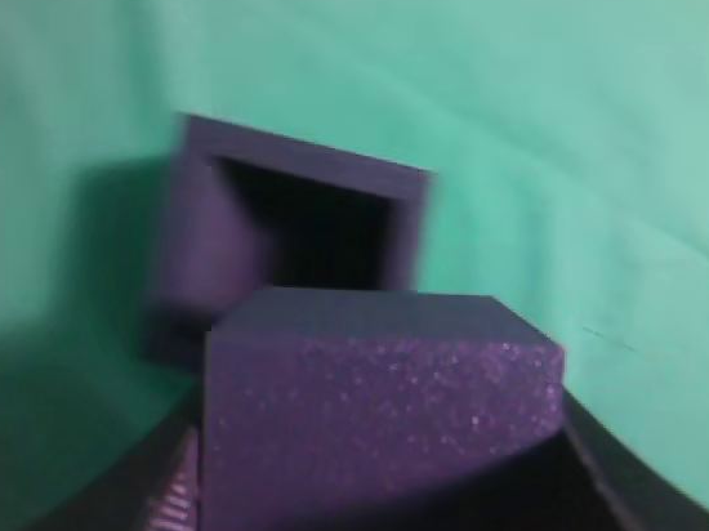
Which is further off, the point at (525, 191) or the point at (197, 490)?
Answer: The point at (525, 191).
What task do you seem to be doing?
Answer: Possibly placing a block into an open holder
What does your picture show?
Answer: A close, blurry view of a speckled dark purple object in the foreground, with a dark, square-framed open shape behind it on a green surface.
Camera distance of the point at pixel (377, 413) in cm? Roughly is fine.
Answer: About 9 cm.
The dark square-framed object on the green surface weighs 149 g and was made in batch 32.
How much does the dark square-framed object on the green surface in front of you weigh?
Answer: 149 g
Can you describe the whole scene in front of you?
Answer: A speckled, dark purple blocky object fills the lower middle of the view, with dark parts on either side of it at the bottom edge. Behind it is a blurry, dark purple square shape with a black opening. Both are seen against a green surface that looks like cloth, with a shadow on the left.
Please tell me the depth of the point at (402, 258) as seen from the camera. Use cm. Roughly is fine.
Answer: About 20 cm.
Where along the depth axis is the point at (146, 396), counting from the camera in cm? Roughly is fine.
Answer: About 29 cm.
